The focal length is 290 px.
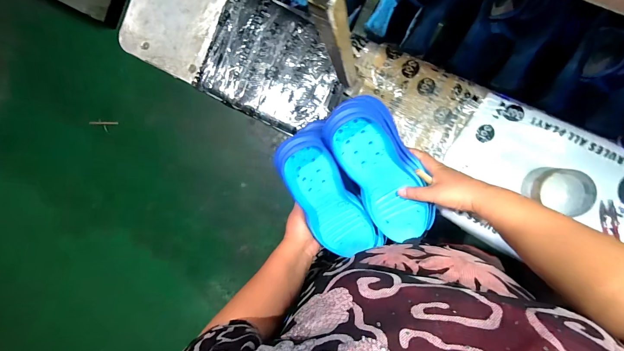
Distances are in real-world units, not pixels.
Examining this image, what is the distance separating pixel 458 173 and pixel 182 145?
1.371 meters

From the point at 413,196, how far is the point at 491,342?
0.846 feet

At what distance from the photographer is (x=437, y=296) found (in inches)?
9.84

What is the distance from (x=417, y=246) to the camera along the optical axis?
435mm

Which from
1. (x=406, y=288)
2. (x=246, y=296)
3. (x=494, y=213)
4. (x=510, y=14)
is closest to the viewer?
(x=406, y=288)

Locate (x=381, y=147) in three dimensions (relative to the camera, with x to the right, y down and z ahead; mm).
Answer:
(102, -41, 421)

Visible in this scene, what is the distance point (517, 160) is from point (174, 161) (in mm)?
1493

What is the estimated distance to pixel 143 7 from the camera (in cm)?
65.7

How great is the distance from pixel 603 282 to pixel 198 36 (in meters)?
0.757

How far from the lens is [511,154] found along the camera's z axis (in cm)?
53.6

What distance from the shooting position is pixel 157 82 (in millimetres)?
1286

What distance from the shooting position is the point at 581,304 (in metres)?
0.293

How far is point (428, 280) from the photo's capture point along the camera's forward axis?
0.922 ft

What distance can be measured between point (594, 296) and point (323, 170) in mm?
328

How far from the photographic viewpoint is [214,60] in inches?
24.83

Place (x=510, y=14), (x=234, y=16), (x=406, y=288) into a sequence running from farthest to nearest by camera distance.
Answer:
(x=234, y=16) > (x=510, y=14) > (x=406, y=288)

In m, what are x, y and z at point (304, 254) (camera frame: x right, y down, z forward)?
(-0.012, 0.132, 0.480)

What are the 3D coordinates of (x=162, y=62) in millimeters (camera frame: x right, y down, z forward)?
(-344, -259, 665)

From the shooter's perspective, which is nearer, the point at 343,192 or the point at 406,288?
the point at 406,288

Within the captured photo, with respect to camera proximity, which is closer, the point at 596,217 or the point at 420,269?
the point at 420,269

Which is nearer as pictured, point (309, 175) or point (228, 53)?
point (309, 175)

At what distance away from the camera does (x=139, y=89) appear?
1.300m

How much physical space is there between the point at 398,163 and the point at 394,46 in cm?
26.9
